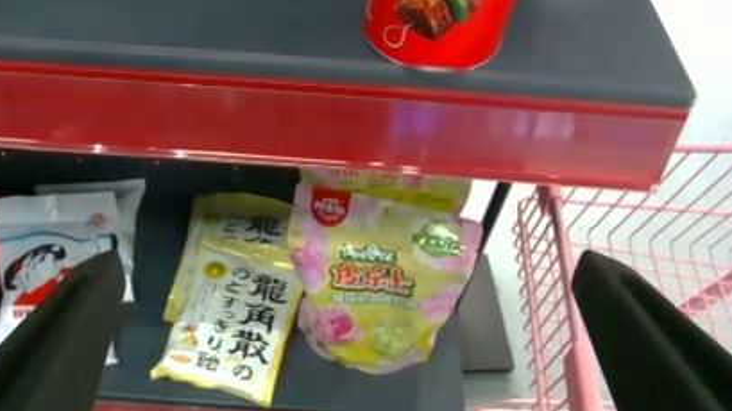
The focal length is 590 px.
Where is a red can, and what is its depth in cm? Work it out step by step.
Pixel: (439, 11)
Edge pixels: (367, 19), (507, 19)
Apparent span = 507 - 367 = 140 px
Physical span ~ 7.0 cm
Distance = focal length * physical span / apparent span = 590 * 7.0 / 140 = 29.5 cm
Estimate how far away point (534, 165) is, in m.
0.344
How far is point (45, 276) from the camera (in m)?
0.641
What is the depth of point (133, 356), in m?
0.627
